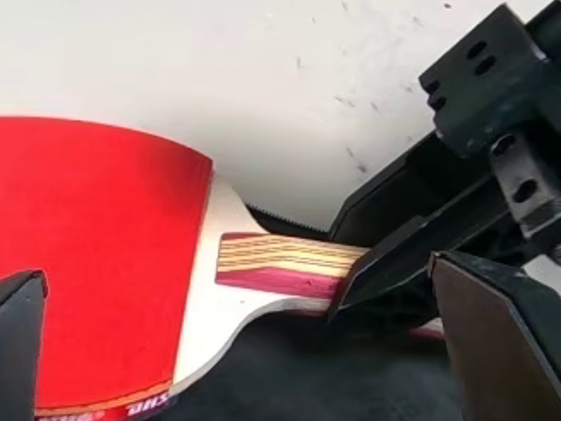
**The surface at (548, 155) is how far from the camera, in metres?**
0.190 m or so.

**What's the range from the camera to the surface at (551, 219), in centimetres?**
Around 17.8 cm.

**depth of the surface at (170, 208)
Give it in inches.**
Around 9.9 in.

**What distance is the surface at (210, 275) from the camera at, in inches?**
Depth: 9.2 in.

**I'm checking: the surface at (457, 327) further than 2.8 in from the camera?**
Yep

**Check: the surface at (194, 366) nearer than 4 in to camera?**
Nope

